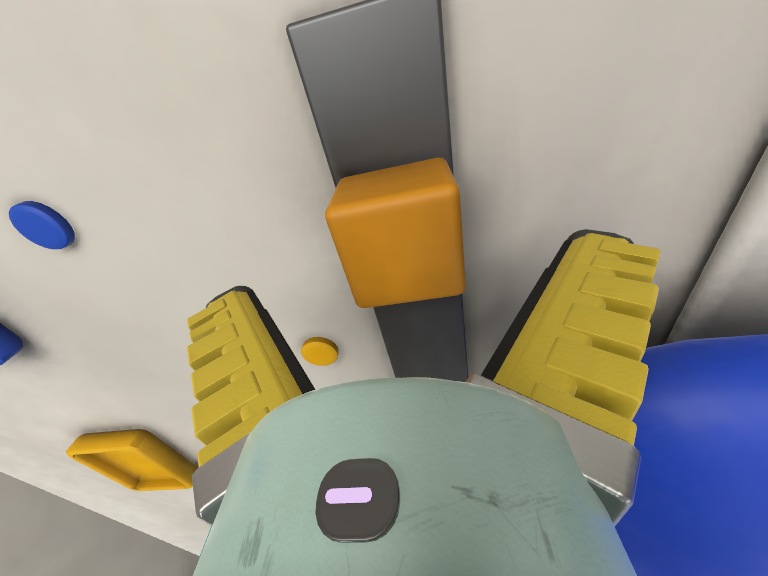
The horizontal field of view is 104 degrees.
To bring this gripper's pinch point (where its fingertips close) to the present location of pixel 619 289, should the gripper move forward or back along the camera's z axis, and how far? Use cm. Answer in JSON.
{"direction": "back", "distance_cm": 4.6}

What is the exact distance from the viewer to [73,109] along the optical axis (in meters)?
0.135

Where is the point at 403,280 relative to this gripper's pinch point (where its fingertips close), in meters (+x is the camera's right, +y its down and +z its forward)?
(0.001, -0.005, 0.007)

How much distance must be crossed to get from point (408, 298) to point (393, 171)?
5.4 centimetres

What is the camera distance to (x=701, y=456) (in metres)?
0.097

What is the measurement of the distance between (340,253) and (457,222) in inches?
1.82

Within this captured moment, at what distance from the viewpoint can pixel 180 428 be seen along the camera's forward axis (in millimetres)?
316

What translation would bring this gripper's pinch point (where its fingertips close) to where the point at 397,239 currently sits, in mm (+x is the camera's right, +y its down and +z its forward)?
(-2, -20, -5)

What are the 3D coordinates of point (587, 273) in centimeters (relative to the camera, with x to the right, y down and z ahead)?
(5.4, -0.4, 7.9)

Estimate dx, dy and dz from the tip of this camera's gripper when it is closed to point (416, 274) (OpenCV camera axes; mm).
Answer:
(6, -7, 5)

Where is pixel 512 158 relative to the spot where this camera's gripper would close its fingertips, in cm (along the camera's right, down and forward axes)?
(5.3, -6.3, 2.3)

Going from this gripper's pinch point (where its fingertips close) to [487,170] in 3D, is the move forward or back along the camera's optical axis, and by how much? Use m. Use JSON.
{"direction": "forward", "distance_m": 0.026}

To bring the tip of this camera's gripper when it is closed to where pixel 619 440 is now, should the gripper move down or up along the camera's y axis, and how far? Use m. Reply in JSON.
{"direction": "down", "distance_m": 0.022}

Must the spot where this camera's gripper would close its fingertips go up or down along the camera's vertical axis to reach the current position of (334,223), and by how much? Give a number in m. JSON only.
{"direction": "up", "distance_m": 0.025}

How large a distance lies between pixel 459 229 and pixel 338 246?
4.6cm

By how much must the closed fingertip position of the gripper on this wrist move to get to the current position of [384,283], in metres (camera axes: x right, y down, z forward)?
(-0.007, -0.004, 0.008)

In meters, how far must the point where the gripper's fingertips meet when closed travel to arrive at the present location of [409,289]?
0.010

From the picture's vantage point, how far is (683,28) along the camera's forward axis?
111 millimetres

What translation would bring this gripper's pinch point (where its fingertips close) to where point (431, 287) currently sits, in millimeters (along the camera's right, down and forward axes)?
(13, -2, 8)

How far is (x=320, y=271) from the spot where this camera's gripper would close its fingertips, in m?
0.082
